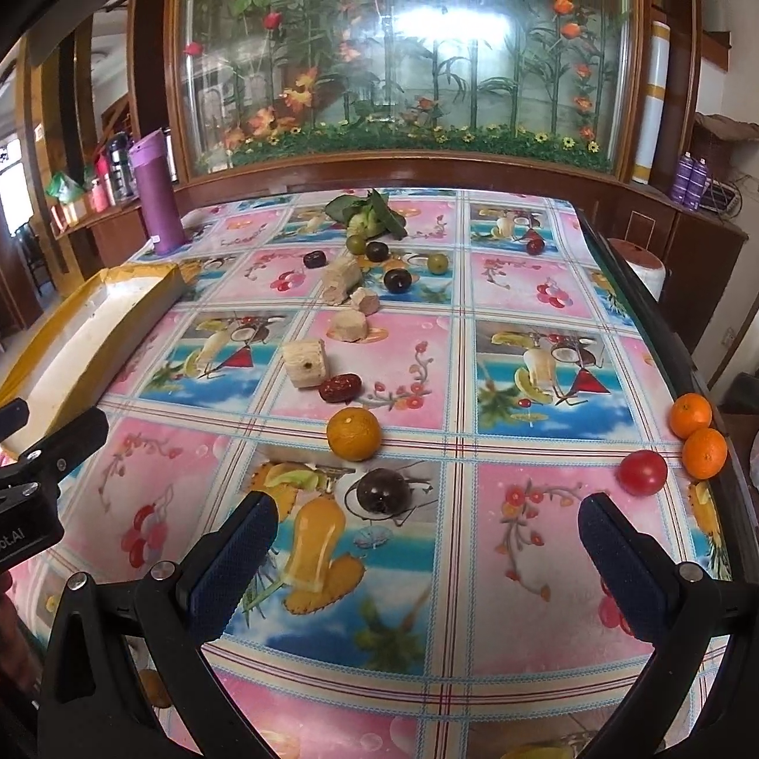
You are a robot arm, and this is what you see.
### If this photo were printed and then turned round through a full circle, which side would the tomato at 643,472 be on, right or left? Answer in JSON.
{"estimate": "right"}

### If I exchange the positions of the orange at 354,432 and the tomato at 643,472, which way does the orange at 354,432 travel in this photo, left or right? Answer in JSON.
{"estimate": "right"}

